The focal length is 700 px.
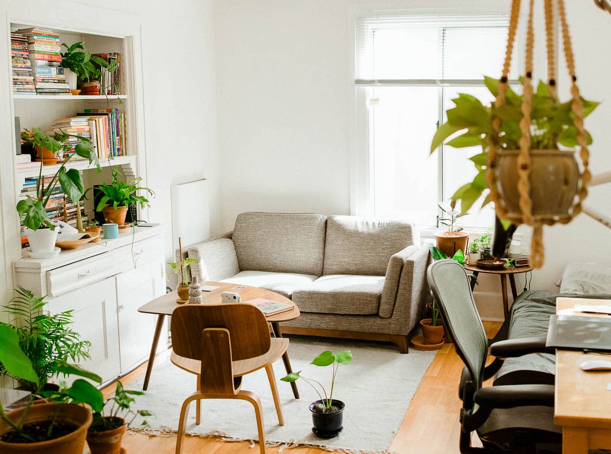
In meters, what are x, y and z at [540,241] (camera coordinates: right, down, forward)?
(0.30, 0.02, 0.88)

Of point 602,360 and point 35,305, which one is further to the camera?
point 35,305

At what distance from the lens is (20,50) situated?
3.78 meters

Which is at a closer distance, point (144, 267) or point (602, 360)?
point (602, 360)

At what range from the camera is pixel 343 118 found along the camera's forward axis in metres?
5.66

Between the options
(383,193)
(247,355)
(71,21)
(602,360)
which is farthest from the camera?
(383,193)

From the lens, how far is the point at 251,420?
373 centimetres

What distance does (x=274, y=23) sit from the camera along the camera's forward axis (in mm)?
5762

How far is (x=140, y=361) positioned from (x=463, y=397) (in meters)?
2.69

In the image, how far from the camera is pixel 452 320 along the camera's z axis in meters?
2.50

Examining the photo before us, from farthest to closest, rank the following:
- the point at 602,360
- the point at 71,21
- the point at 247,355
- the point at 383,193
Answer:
the point at 383,193 → the point at 71,21 → the point at 247,355 → the point at 602,360

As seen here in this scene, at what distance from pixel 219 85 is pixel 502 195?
17.5 ft

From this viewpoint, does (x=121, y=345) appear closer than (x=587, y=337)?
No

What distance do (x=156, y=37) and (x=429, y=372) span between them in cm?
299

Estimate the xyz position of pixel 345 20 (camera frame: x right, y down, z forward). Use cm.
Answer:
(32, -164, 554)

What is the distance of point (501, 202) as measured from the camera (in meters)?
0.91

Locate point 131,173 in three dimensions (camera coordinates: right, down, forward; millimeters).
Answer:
(-1184, -366, 4762)

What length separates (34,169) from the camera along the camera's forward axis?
12.5 feet

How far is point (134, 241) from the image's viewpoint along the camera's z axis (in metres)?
4.41

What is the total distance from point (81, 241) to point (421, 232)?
9.09 ft

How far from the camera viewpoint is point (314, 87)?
5719 mm

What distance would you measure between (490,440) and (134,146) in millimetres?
3185

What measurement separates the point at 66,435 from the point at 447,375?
336 cm
